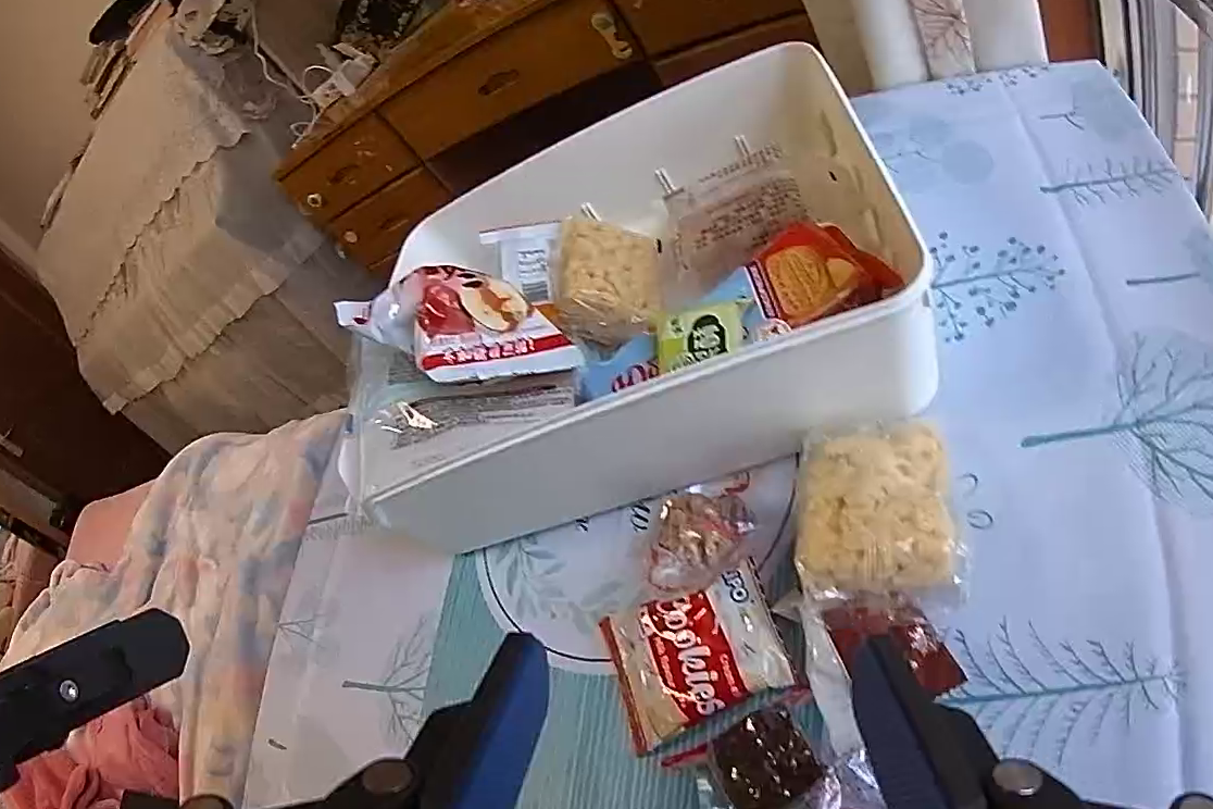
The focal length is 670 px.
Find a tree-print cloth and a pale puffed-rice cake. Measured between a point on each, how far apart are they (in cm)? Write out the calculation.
Tree-print cloth: at (1165, 399), depth ≈ 24.6 cm
Pale puffed-rice cake: at (877, 513), depth ≈ 24.3 cm
Offset across the image ≈ 15.2 cm
Depth offset = 24.6 − 24.3 = 0.3 cm
Distance = √(offset across the image² + depth offset²) = √(15.2² + 0.3²) = 15.2 cm
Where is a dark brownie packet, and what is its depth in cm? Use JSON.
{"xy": [768, 769], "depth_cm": 23.5}
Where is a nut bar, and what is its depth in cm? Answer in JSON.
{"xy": [698, 535], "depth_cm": 27.1}
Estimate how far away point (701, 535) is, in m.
0.271
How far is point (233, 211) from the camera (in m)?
1.116
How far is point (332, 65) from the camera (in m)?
1.136
